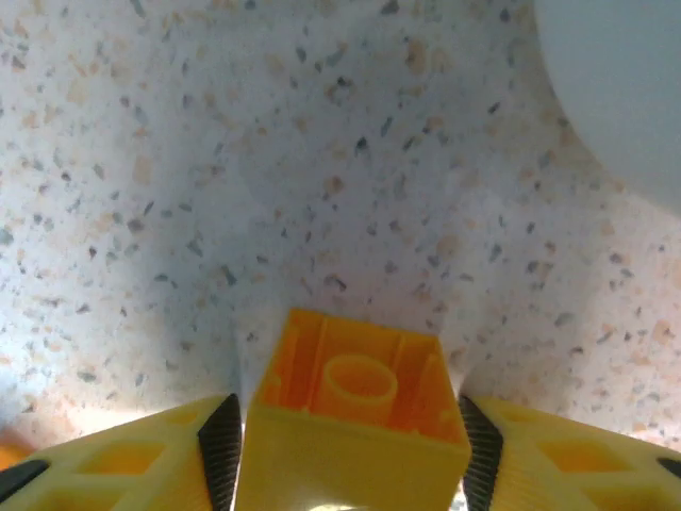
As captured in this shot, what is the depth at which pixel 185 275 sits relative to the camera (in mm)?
86

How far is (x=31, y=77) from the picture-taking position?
7.4 centimetres

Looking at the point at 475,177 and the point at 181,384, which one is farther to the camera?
the point at 181,384

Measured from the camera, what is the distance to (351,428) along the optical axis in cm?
6.5

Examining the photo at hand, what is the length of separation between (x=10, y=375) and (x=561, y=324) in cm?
12.5

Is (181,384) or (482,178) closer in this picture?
(482,178)

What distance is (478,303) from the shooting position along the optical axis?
0.08 meters

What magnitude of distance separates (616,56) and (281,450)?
0.08 metres

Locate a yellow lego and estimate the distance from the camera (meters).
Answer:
(356,384), 0.076 meters

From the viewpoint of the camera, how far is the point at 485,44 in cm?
6.7

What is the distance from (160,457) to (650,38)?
102 millimetres

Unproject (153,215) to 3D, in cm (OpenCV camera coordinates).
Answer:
(-3.7, -0.9, 8.2)

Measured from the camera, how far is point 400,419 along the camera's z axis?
0.249 ft

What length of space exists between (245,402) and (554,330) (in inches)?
2.72

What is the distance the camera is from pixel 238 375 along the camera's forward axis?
93 mm

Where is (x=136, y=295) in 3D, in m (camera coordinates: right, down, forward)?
(-0.044, 0.008, 0.088)

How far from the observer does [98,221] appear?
83 millimetres
